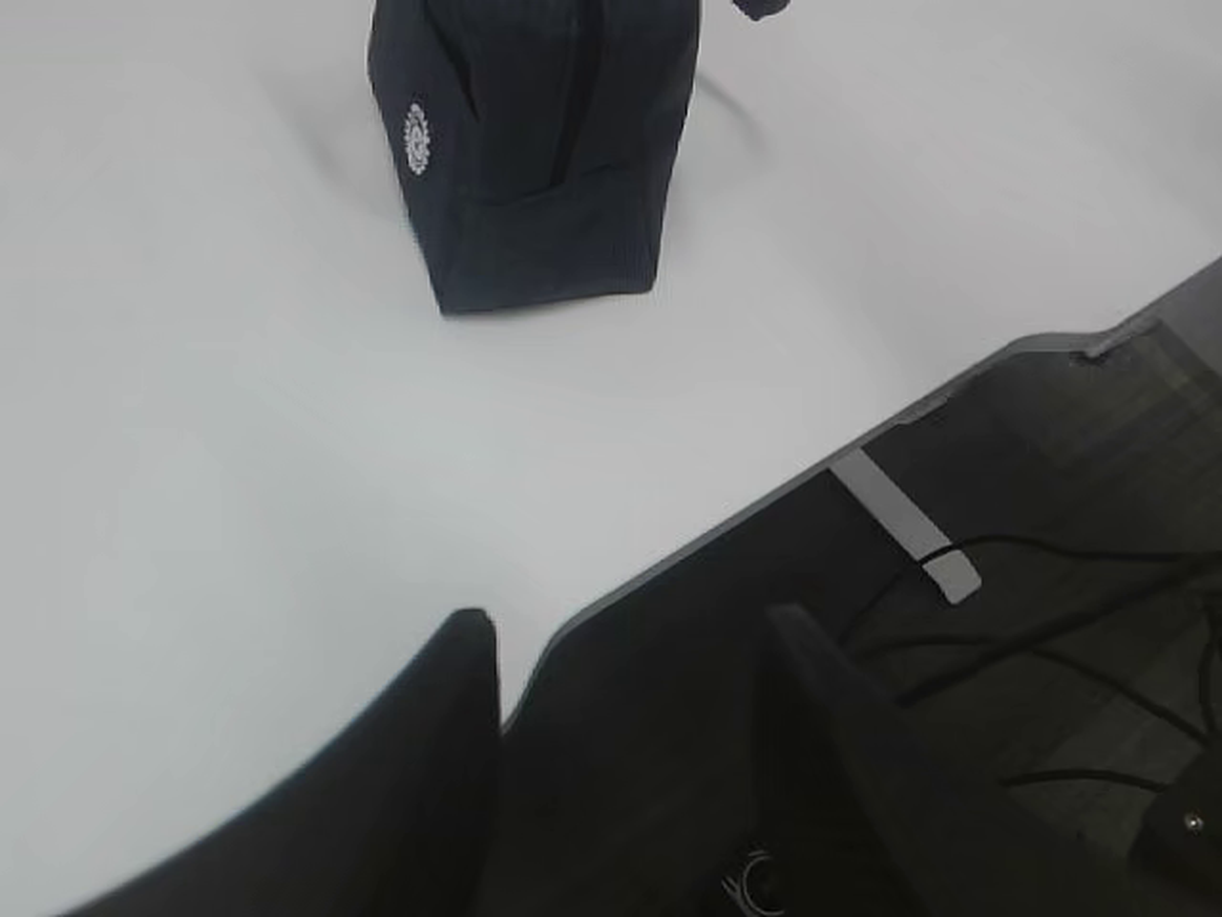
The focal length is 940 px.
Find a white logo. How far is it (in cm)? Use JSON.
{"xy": [417, 138], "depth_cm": 46.8}
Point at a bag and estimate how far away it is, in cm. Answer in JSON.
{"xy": [531, 113], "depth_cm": 40.3}
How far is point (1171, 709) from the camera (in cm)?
114.6
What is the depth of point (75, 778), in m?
0.35
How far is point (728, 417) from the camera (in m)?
0.47
